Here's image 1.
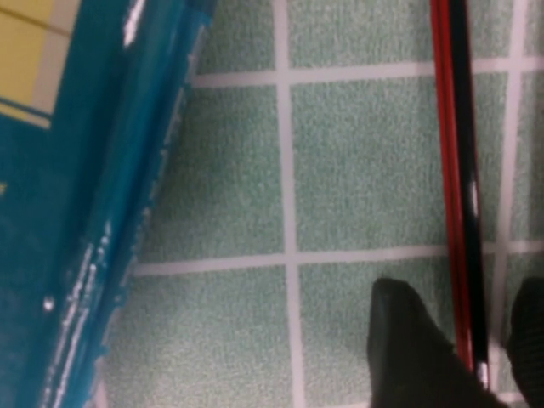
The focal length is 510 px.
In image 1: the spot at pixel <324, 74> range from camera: 10 centimetres
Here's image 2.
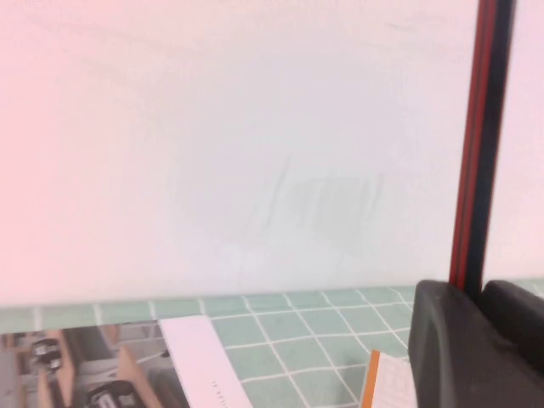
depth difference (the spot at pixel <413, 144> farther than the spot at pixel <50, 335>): 11 centimetres
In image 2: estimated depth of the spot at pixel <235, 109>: 44 centimetres
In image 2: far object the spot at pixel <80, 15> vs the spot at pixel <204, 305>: the spot at pixel <204, 305>
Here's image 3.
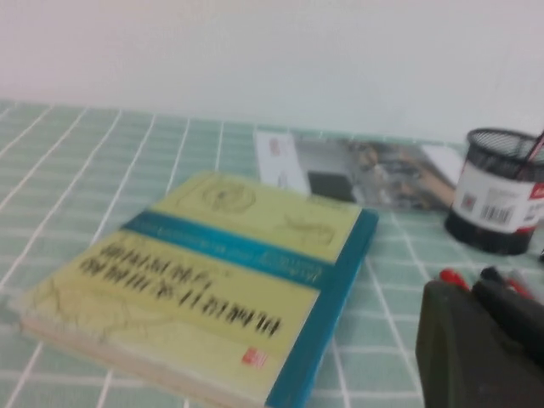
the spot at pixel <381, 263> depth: 44 centimetres
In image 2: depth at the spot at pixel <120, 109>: 40 centimetres
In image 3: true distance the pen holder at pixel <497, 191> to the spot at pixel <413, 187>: 16 centimetres
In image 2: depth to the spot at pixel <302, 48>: 44 centimetres
